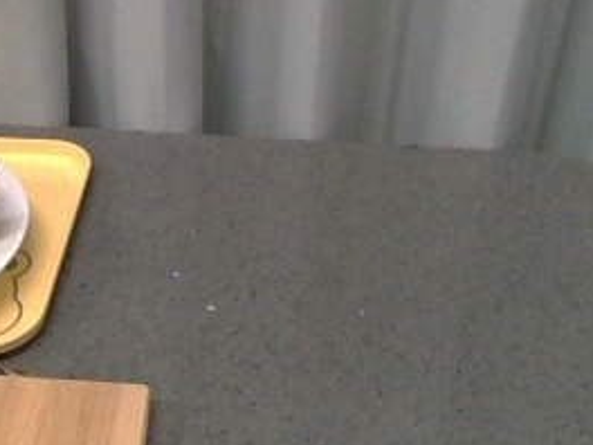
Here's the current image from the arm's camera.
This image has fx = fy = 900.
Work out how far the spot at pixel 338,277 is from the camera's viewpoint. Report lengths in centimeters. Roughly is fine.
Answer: 58cm.
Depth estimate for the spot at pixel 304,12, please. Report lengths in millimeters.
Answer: 680mm.
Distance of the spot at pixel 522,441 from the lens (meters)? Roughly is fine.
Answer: 0.48m.
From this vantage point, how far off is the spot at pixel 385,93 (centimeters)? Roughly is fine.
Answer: 75cm.
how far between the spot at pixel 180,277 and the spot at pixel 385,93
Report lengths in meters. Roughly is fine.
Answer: 0.28m.
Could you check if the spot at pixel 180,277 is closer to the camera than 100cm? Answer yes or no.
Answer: Yes.
